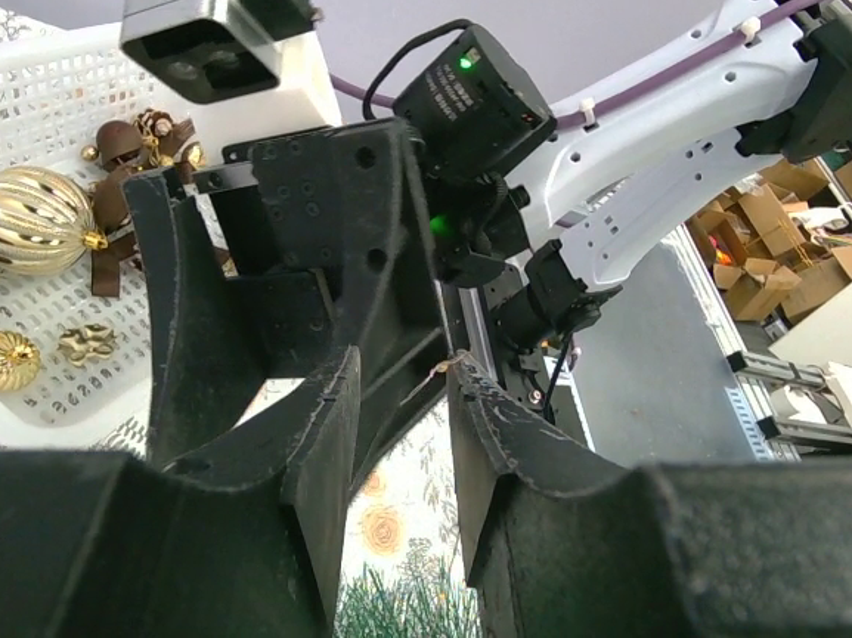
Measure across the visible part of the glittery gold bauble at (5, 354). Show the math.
Physical size: about 3.8 cm
Edges: (5, 331), (5, 390)
Size in pixels = 390 - 331 = 59 px
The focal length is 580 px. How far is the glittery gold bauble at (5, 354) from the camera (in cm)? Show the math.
Depth = focal length * physical size / size in pixels = 580 * 3.8 / 59 = 37.4 cm
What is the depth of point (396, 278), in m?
0.21
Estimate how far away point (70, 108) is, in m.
0.47
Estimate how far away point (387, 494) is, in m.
0.49
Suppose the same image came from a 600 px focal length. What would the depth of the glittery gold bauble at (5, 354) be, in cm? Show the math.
Depth = focal length * physical size / size in pixels = 600 * 3.8 / 59 = 38.6 cm
